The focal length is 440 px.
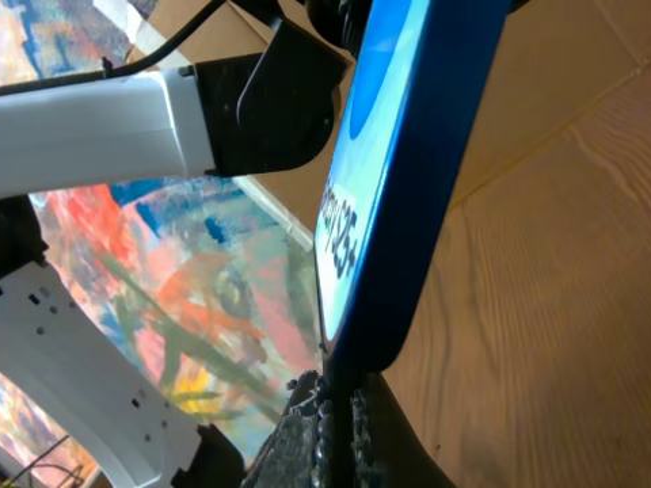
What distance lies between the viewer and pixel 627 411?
29.0 centimetres

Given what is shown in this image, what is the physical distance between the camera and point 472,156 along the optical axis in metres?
0.74

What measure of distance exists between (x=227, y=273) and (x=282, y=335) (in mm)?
199

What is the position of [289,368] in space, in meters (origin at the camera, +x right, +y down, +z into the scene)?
(-0.088, 0.305, 1.085)

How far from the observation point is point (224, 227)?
94.4cm

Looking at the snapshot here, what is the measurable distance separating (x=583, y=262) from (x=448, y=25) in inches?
17.12

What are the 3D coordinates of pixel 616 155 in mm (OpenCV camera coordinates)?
(348, -106, 518)

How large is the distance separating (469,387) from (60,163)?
1.256 feet

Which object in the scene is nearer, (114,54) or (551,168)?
(551,168)

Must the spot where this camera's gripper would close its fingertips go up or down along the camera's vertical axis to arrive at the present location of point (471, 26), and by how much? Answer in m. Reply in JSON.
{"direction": "up", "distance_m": 0.066}

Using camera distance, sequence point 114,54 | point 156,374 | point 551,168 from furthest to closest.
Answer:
1. point 156,374
2. point 114,54
3. point 551,168

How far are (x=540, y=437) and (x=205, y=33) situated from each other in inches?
28.78

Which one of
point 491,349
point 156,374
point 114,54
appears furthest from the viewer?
point 156,374

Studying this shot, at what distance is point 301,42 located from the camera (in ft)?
0.64

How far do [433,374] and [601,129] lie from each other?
407 mm

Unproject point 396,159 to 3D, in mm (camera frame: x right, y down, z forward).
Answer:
(11, -14, 71)

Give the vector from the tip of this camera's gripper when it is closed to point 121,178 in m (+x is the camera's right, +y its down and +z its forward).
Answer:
(-0.109, -0.069, 0.140)

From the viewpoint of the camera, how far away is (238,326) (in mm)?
1064

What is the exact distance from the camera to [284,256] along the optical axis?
3.105 feet

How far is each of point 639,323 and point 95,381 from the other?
40.8 centimetres

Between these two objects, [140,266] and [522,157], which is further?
[140,266]

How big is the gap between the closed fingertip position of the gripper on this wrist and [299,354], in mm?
992

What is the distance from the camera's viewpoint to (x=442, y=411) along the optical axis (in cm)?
42.5

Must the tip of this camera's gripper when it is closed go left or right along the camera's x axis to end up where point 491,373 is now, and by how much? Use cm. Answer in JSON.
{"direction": "right", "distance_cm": 15.6}

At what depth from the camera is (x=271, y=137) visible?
0.21m

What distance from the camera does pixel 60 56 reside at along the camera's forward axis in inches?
33.26

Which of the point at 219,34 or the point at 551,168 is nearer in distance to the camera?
the point at 551,168
